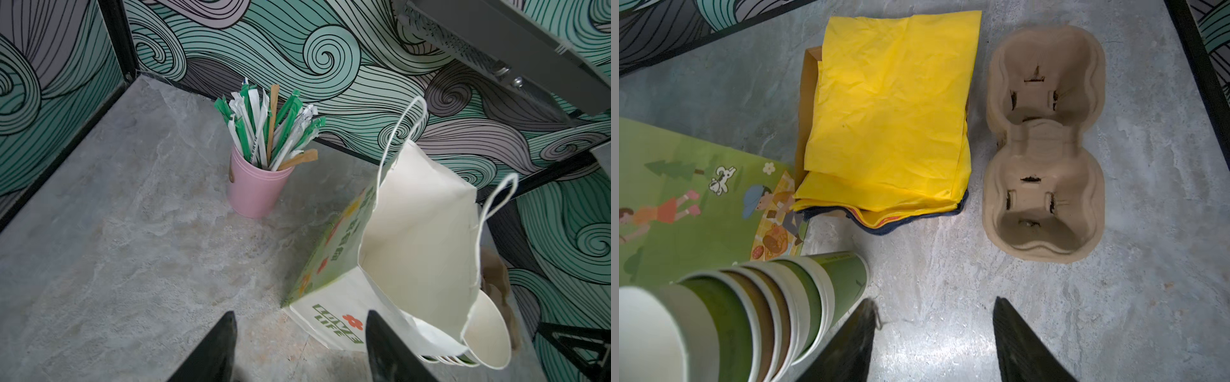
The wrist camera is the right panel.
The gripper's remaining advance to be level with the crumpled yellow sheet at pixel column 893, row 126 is 8.1 inches.
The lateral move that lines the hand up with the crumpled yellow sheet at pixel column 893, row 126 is 1.9 inches to the left.
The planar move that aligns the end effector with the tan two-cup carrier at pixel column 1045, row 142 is 4.2 inches to the right and 1.3 inches up.
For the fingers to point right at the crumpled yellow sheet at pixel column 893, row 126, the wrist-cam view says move up.
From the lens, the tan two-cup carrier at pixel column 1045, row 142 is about 8.0 inches away.
